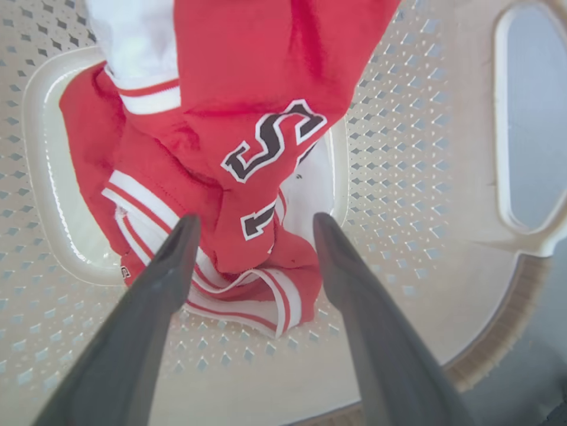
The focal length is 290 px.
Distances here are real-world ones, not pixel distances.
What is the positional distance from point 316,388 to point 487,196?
0.436ft

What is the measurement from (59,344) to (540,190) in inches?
17.37

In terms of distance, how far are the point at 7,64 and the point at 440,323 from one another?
0.298 meters

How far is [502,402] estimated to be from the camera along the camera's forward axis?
1.155 feet

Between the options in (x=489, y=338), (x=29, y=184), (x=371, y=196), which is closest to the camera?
(x=489, y=338)

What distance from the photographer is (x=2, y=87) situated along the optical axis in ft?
0.532

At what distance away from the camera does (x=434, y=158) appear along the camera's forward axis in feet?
0.623

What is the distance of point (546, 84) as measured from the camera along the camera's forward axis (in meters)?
0.302

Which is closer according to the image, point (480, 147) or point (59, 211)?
point (480, 147)

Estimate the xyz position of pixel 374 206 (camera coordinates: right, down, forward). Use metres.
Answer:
(0.075, -0.005, 0.247)

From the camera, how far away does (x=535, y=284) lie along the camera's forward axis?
140 millimetres

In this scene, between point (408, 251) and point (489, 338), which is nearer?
point (489, 338)

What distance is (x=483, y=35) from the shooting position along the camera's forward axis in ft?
0.475

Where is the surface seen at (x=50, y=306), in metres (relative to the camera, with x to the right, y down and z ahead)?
(-0.151, 0.061, 0.177)

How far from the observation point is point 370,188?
251 mm

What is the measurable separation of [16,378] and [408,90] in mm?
277

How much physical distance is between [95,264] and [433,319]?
0.244 metres

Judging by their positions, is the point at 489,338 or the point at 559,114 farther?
the point at 559,114

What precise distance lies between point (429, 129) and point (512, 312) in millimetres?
111

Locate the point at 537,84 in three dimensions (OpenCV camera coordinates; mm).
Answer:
(257, -130, 299)

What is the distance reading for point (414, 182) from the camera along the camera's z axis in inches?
8.26

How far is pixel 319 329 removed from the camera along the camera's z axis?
17.9cm

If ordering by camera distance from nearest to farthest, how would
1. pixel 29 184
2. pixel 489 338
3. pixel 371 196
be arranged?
pixel 489 338 < pixel 29 184 < pixel 371 196
